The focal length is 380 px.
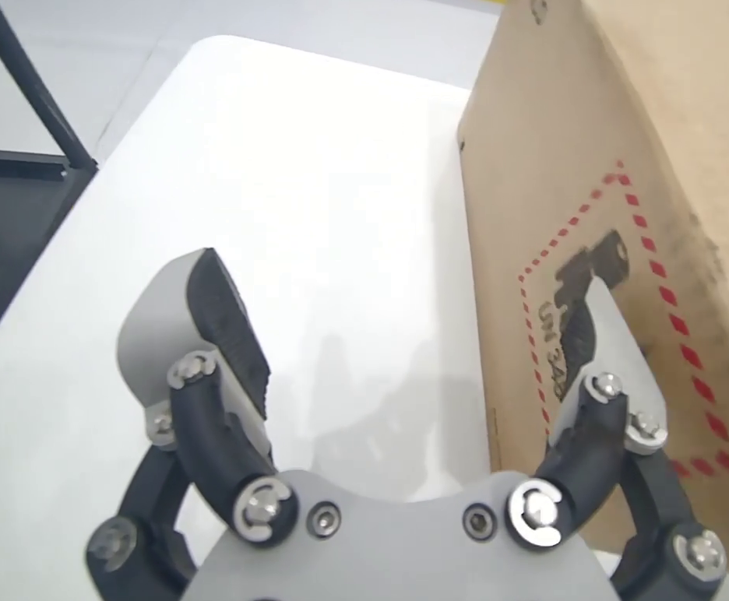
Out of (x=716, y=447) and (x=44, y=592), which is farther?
(x=44, y=592)

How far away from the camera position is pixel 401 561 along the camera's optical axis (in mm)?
59

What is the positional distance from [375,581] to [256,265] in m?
0.21

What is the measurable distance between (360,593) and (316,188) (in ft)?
0.85

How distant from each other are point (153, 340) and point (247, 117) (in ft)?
0.88

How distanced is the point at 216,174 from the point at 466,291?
0.20 meters

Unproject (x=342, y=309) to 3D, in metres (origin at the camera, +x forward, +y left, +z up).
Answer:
(0.244, 0.014, -0.005)

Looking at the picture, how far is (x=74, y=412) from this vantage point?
0.20m

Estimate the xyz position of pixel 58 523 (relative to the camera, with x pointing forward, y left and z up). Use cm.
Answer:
(18.6, 14.3, -10.4)

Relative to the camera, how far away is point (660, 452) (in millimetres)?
77

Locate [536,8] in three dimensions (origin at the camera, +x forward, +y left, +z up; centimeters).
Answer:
(17.0, -9.0, 15.4)

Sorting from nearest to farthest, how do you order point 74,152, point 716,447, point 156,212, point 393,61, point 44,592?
point 716,447 < point 44,592 < point 156,212 < point 74,152 < point 393,61

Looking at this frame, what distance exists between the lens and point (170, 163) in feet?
0.90

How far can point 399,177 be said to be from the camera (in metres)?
0.29

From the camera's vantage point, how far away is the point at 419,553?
0.06m

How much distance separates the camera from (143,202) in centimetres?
26.0

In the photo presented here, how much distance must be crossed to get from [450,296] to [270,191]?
0.502 ft

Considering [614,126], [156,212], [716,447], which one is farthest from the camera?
[156,212]

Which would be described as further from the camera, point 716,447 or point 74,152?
point 74,152

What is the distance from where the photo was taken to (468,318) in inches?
9.84

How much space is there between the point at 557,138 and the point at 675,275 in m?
0.09

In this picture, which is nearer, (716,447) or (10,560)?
(716,447)

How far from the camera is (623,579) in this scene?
66 mm
